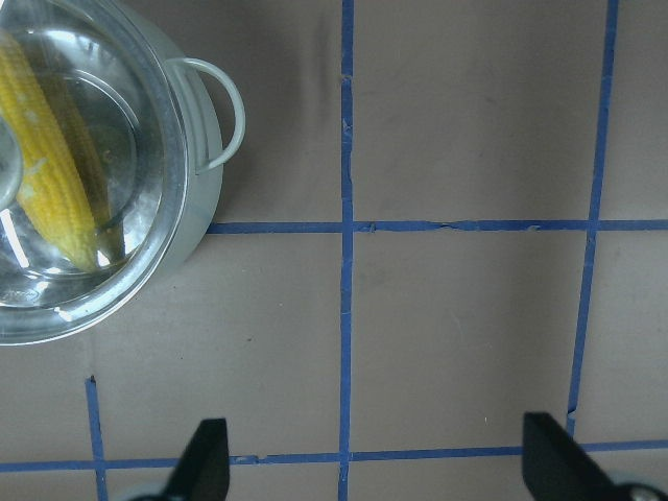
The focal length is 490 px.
the pot seen at (204, 198) left-right offset = left: 4.3 inches
gripper advance to level with the pot seen at (204, 198) = 7.9 inches
